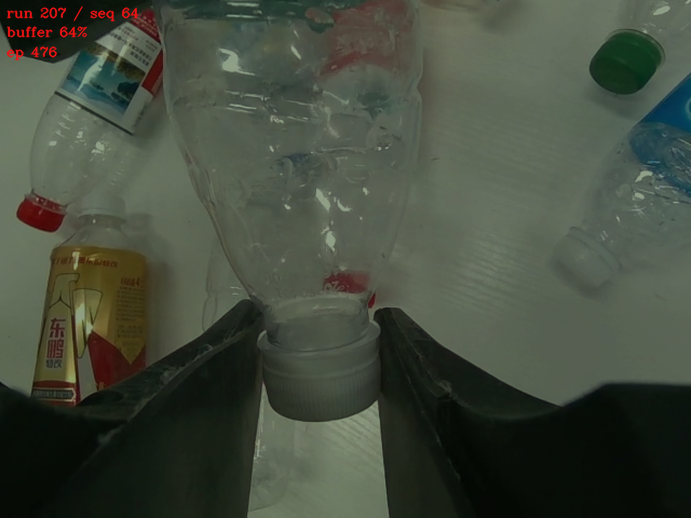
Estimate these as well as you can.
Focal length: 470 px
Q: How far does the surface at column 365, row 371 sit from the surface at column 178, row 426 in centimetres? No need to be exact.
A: 7
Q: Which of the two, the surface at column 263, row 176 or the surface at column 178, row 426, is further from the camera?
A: surface at column 263, row 176
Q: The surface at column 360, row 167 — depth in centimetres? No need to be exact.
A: 12
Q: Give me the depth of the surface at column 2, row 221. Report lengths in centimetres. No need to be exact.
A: 42
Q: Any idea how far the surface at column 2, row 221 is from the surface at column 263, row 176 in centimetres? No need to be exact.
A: 42
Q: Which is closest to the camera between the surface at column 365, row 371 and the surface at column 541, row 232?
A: surface at column 365, row 371
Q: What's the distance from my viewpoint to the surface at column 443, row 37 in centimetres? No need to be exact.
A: 33
